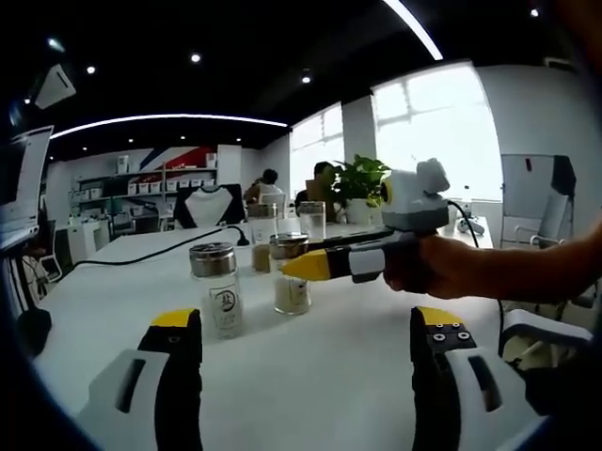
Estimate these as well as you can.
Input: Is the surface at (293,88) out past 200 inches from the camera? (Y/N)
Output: N.
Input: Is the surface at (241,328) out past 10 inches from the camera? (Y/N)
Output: N.
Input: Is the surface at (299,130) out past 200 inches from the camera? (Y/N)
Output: N.
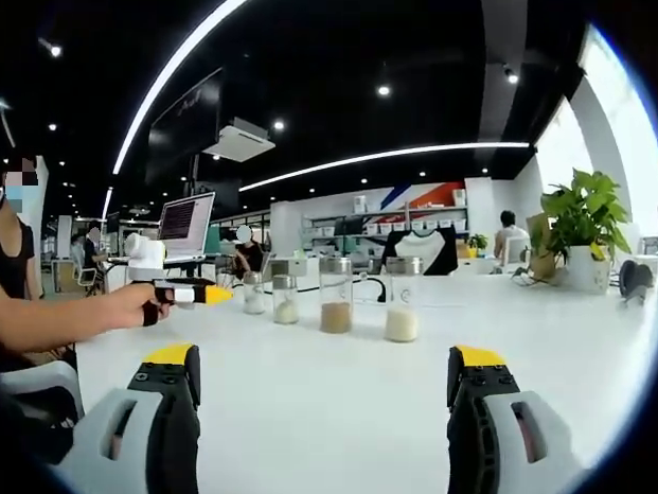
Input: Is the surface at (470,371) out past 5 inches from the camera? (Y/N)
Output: N.
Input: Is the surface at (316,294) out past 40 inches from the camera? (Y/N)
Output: N.
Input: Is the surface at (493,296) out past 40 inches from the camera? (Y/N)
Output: N.
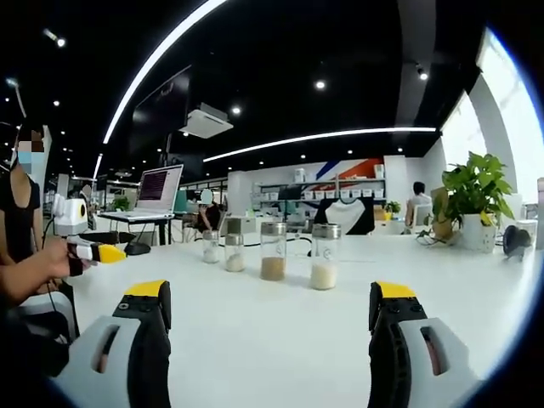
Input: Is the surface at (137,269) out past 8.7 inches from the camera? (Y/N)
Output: Y.
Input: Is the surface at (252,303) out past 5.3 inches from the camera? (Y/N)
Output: Y.
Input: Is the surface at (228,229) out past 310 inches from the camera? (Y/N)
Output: N.
